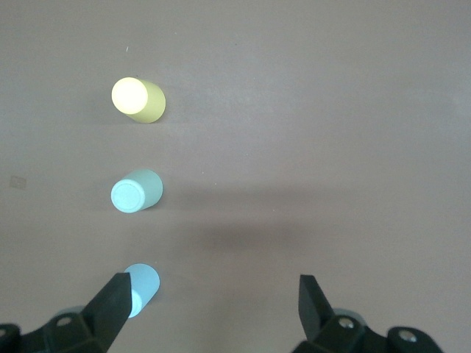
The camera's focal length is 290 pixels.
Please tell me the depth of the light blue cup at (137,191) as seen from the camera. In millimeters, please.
462 millimeters.

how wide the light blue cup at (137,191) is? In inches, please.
Probably around 2.5 inches.

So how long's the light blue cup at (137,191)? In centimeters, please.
close to 9.9 centimeters

